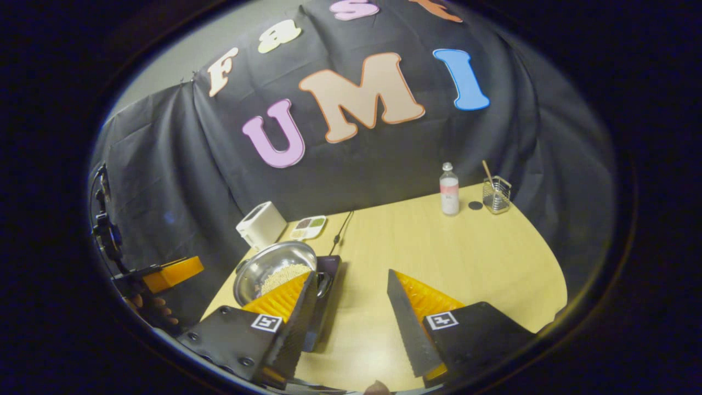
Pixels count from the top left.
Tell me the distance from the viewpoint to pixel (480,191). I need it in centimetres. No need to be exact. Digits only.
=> 38
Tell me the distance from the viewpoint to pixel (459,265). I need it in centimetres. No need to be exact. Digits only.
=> 22
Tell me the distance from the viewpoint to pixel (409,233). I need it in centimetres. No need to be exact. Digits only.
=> 34
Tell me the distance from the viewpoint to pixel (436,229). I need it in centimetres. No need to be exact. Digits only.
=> 32
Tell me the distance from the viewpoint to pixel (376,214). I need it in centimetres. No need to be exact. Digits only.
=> 44
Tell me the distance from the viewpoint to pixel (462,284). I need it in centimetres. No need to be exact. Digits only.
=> 19
